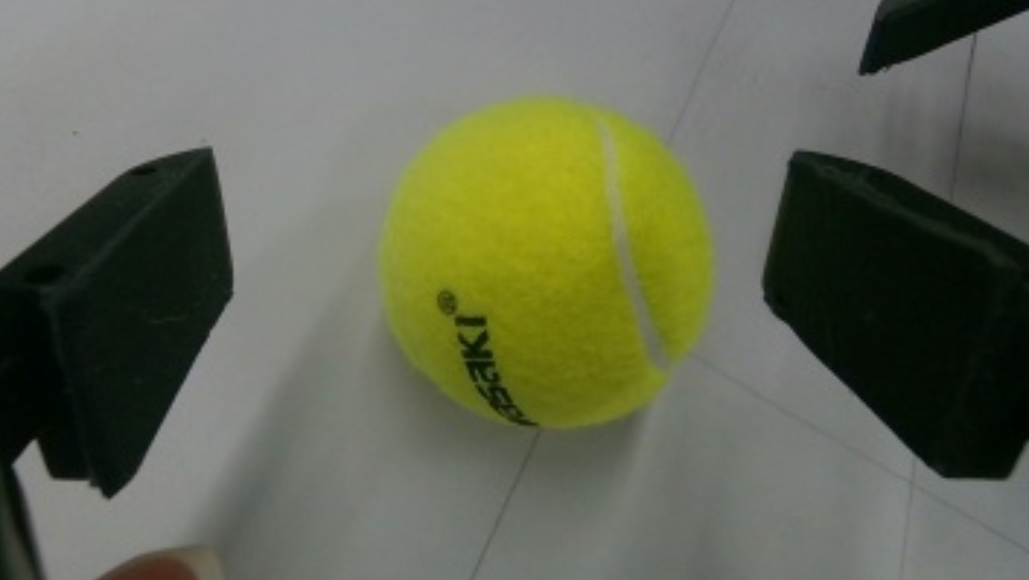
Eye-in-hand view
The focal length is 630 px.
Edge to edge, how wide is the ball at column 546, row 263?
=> 6.0 centimeters
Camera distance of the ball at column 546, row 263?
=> 10.0 centimeters
